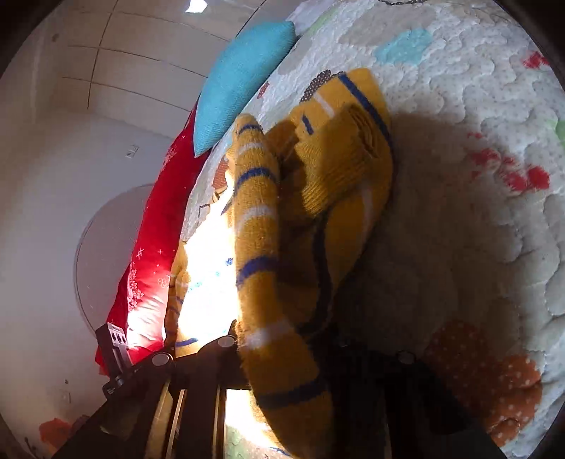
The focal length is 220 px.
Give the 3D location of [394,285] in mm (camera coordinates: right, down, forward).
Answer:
(50, 18, 83)

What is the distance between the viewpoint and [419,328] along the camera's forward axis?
0.07 meters

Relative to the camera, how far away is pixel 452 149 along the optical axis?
6.6 centimetres

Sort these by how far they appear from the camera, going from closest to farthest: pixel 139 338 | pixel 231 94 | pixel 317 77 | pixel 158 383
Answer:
pixel 158 383 → pixel 317 77 → pixel 231 94 → pixel 139 338

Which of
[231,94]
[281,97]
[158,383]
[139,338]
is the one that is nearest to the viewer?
[158,383]

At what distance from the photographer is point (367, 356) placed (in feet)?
0.23

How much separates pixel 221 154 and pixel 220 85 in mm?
176

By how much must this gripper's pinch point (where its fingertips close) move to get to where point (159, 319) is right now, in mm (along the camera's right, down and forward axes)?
(-380, 206, 454)

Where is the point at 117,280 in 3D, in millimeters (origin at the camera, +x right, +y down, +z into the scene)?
(-1139, 264, 1201)

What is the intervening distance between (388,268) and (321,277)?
32 mm

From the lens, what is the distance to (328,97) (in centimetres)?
11.4

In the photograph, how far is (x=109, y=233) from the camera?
1283 mm

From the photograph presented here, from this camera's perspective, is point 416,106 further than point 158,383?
Yes

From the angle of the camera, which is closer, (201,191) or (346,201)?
(346,201)

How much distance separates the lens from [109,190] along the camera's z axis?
1402mm

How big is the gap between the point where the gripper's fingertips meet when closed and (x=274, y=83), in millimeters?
352

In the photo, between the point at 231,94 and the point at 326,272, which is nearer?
the point at 326,272

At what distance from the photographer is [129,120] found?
5.593 feet

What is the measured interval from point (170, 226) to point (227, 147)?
1.226 ft

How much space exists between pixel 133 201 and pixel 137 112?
1110 millimetres

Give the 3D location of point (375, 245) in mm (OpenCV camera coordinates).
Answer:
(46, 1, 96)

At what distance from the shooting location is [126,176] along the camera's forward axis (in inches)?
61.16

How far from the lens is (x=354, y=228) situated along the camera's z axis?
0.274 feet

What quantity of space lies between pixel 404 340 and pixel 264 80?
0.51 metres

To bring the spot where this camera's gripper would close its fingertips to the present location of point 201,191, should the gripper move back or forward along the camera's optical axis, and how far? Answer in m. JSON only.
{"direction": "forward", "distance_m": 0.405}

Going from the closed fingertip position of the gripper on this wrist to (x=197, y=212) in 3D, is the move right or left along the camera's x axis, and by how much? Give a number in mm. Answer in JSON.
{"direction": "left", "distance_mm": 213}

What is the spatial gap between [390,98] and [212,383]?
173 millimetres
